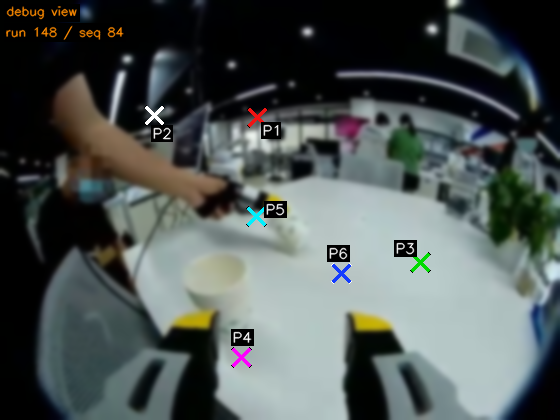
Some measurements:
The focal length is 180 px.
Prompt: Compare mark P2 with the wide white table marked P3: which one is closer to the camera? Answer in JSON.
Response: {"answer": "wide white table marked P3"}

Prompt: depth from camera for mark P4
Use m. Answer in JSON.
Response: {"answer_m": 0.18}

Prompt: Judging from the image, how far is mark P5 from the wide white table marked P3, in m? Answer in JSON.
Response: {"answer_m": 0.50}

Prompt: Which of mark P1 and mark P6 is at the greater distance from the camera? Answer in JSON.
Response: {"answer": "mark P1"}

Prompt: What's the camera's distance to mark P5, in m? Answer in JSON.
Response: {"answer_m": 0.61}

